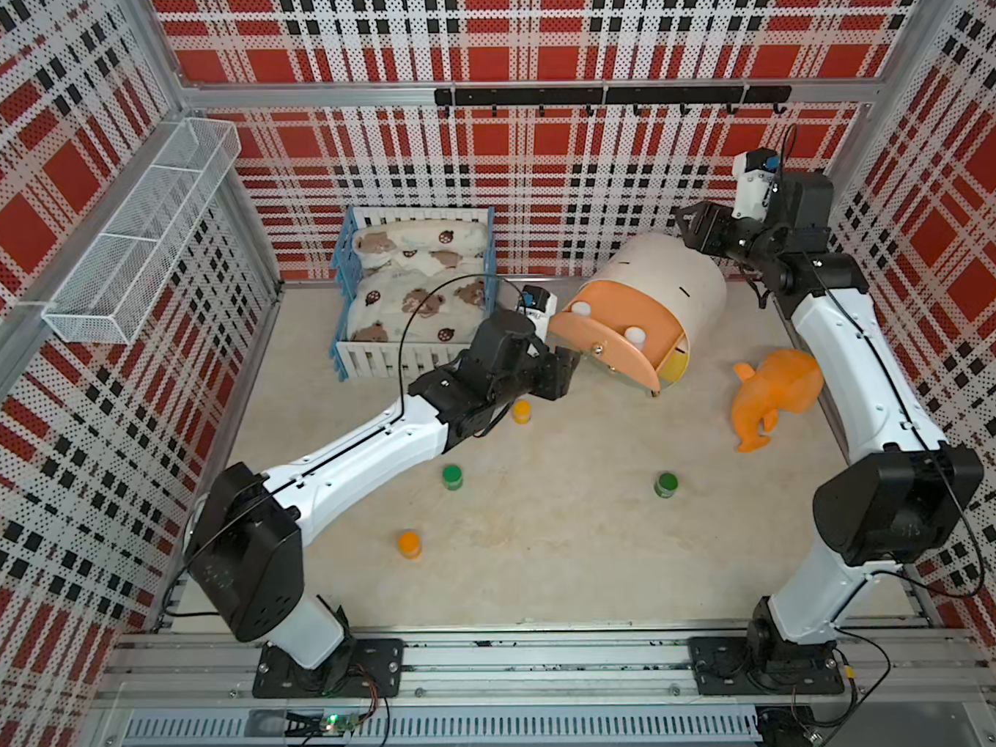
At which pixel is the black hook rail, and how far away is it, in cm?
(445, 99), 89.8 cm
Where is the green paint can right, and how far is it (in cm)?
(667, 486), 89.7 cm
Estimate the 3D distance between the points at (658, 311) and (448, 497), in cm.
47.1
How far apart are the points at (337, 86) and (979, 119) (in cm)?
97.8
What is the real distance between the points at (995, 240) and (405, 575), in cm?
97.3
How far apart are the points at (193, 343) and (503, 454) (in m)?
0.600
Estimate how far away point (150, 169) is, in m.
0.800
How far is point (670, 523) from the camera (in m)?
0.895
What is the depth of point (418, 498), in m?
0.911
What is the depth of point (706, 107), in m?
0.961
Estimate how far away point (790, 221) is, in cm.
61.1
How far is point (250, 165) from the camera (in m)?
1.053
